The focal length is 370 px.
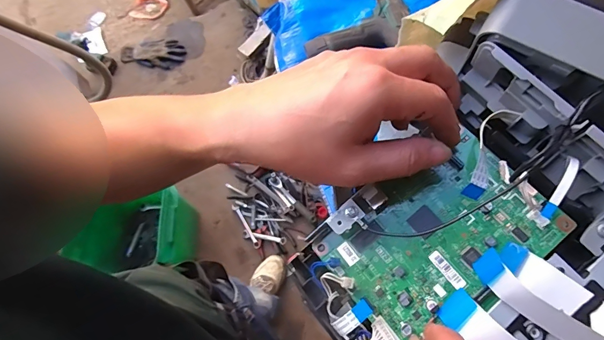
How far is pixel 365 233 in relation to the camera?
0.25 metres

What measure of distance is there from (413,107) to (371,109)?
0.03 m

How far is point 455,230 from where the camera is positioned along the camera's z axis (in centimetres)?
23.4

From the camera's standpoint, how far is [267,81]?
8.98 inches

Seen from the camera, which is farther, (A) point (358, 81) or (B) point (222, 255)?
(B) point (222, 255)

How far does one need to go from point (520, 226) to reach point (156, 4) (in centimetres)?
208.0

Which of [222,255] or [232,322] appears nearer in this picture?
[232,322]

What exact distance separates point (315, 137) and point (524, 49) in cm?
14.6

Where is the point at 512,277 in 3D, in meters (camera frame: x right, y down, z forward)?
(0.120, 0.061, 0.204)

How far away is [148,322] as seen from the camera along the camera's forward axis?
12.91 inches

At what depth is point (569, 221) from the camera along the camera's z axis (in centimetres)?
22.0

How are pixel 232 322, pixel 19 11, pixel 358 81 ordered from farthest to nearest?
pixel 19 11 > pixel 232 322 > pixel 358 81

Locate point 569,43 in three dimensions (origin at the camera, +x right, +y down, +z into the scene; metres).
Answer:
(0.165, -0.078, 0.213)

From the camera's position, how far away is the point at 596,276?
0.21 metres

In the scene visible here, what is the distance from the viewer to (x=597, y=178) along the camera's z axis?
21.0 cm

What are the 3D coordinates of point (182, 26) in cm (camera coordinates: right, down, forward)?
(-55.9, -68.0, 175.5)

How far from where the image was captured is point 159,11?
1.91 meters

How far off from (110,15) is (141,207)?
116.1 centimetres

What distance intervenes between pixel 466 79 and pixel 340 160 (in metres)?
0.13

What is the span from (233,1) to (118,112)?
5.250 ft

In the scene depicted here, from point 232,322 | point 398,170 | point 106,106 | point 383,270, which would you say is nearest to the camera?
point 398,170

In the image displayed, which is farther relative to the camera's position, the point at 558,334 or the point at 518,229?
the point at 518,229

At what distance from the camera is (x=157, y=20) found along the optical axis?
1.89 meters
